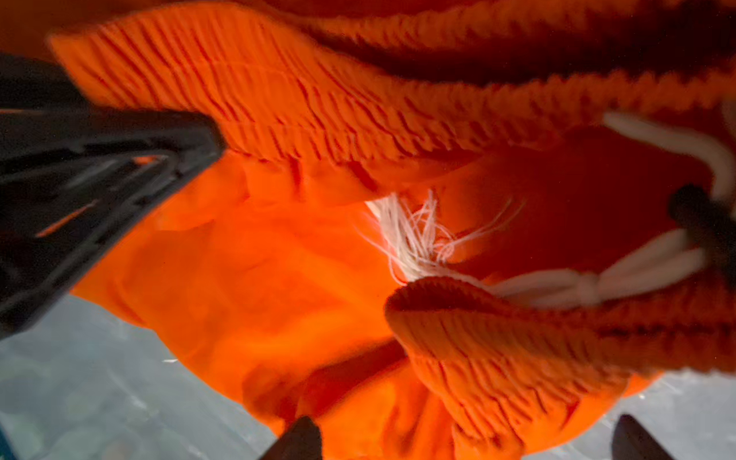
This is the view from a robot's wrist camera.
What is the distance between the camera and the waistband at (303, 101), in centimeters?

The depth is 11.6 cm.

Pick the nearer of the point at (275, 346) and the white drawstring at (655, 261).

The white drawstring at (655, 261) is nearer the lens.

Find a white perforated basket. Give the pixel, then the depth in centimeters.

I'd need a view that shows the white perforated basket, and this one doesn't.

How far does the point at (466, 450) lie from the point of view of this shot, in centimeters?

The camera is 12.5 cm from the point at (466, 450).

